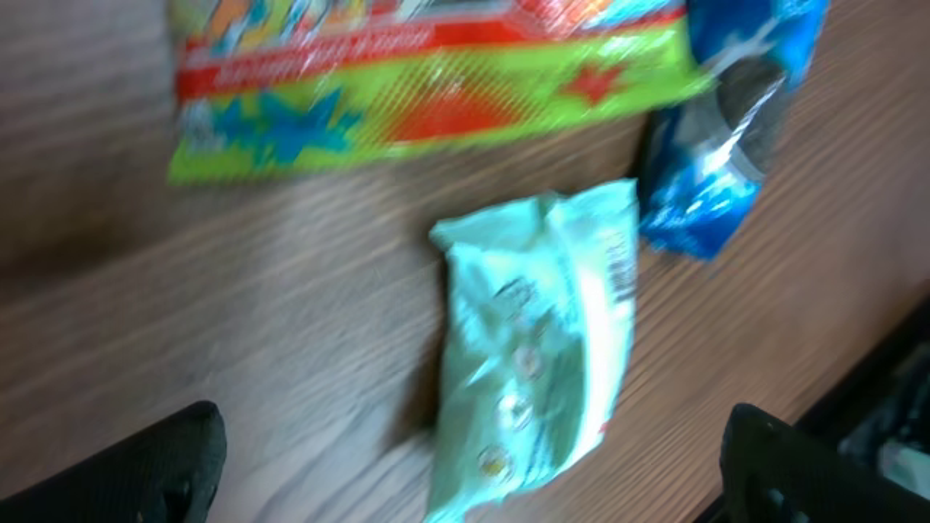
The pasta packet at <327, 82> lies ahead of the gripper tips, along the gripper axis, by 5.8 centimeters.
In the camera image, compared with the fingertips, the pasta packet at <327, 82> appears higher.
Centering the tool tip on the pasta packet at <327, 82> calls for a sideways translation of 3.5 centimeters to the left.
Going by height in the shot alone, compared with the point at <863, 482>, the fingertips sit higher.
